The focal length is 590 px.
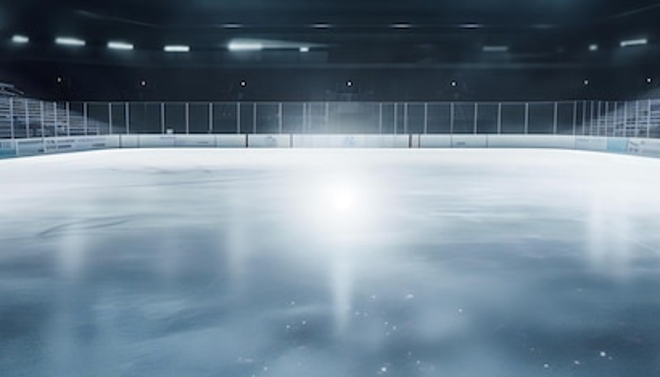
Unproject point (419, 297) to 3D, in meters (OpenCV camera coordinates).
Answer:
(0.67, 0.81, 4.38)

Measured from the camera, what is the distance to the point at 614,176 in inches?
580

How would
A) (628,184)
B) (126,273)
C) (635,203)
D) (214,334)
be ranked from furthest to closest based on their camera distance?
(628,184)
(635,203)
(126,273)
(214,334)

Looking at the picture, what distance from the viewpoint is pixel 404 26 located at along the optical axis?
106ft

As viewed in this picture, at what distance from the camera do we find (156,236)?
688 centimetres

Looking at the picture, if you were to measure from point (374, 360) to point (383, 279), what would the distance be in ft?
5.51

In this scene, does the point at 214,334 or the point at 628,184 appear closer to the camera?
the point at 214,334

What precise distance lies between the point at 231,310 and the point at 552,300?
2317mm

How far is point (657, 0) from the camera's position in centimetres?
2571

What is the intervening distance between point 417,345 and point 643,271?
109 inches

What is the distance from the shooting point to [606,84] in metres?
34.9

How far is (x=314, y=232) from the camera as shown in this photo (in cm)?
696

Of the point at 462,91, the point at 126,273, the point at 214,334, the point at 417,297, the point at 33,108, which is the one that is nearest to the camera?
the point at 214,334

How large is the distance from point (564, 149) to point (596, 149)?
2517mm

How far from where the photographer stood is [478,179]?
13632 millimetres

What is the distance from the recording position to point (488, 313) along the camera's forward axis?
13.1 ft

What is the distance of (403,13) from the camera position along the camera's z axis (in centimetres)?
3087

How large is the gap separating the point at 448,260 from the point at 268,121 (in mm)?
30965

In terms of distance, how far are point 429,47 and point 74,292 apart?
32.9m

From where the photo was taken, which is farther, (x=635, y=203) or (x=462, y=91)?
(x=462, y=91)

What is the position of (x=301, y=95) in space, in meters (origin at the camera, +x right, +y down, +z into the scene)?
(-1.73, -5.81, 37.23)

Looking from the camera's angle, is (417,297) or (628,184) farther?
(628,184)

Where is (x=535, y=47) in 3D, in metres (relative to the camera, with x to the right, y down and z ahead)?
(12.30, -8.43, 34.70)
